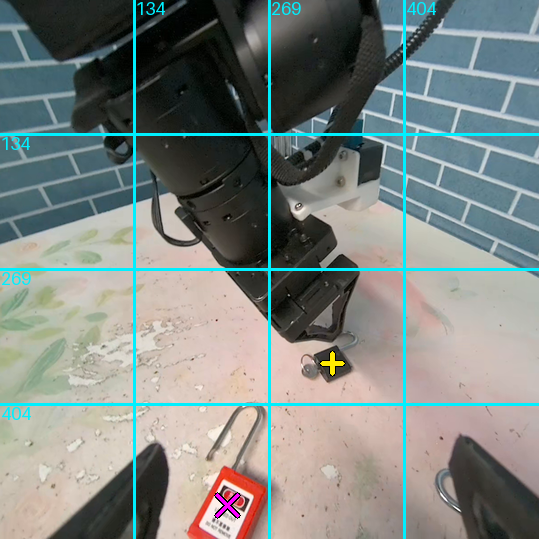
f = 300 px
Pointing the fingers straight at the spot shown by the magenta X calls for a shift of 2.1 inches left and 5.8 inches down.
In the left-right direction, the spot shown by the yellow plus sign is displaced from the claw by 1.3 inches right.
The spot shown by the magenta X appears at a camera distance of 8.6 inches.
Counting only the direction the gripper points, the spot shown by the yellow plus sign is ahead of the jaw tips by 7.5 inches.
